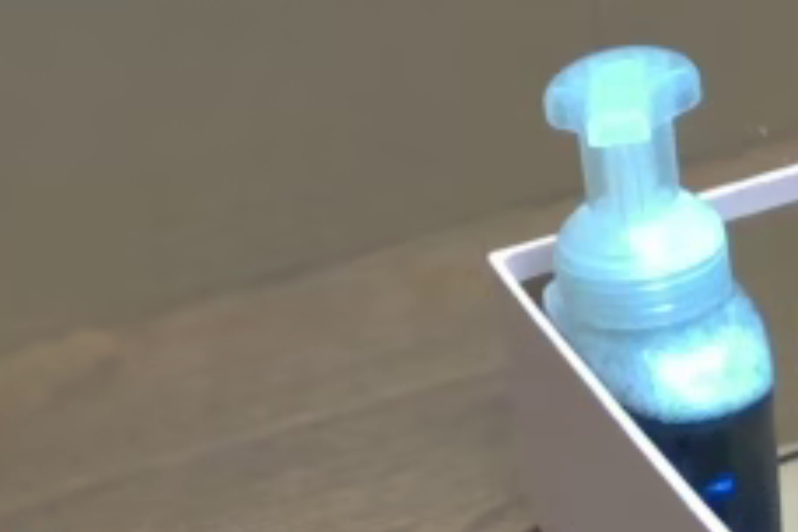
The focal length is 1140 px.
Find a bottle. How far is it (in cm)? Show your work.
Location: (649, 309)
Opposite edges: (574, 347), (750, 302)
Apparent span = √((750 − 574)² + (347 − 302)²) = 182 px
True span ≈ 4.4 cm
Depth = focal length × true span ÷ apparent span = 1140 × 4.4 ÷ 182 = 27.6 cm
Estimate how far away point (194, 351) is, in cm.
57.2
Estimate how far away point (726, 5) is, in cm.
59.6
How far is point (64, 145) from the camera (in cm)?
56.6
